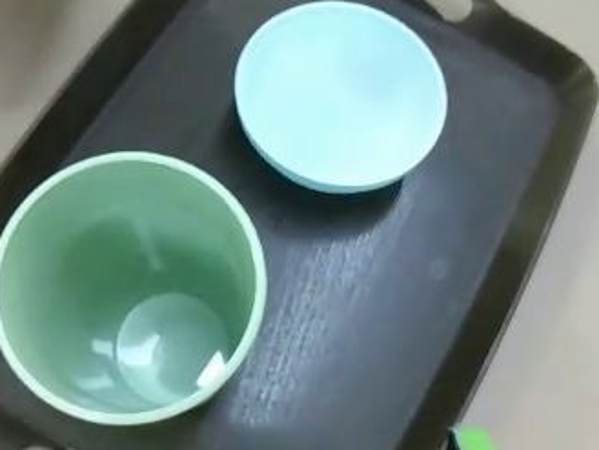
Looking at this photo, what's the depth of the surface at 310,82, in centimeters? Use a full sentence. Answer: The z-distance from the camera to the surface at 310,82 is 35.8 centimeters.
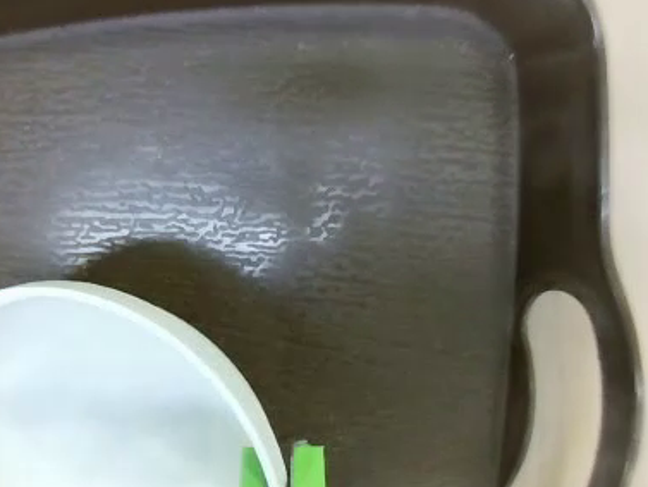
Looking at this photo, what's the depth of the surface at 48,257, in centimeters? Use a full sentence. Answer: The z-distance from the camera to the surface at 48,257 is 19.0 centimeters.
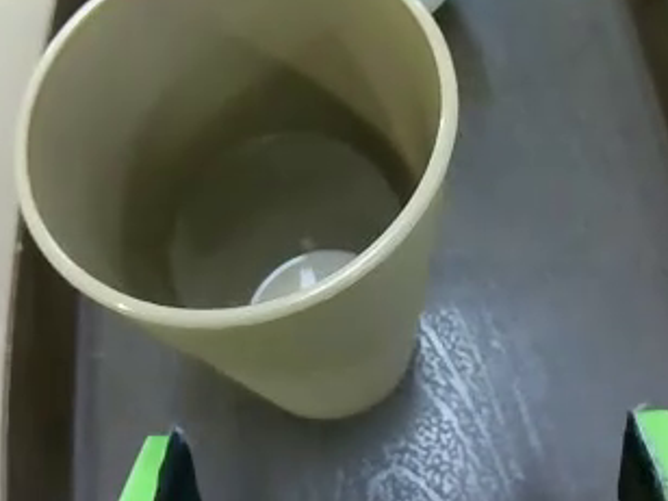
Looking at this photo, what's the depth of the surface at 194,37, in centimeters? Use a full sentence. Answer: The z-distance from the camera to the surface at 194,37 is 19.9 centimeters.
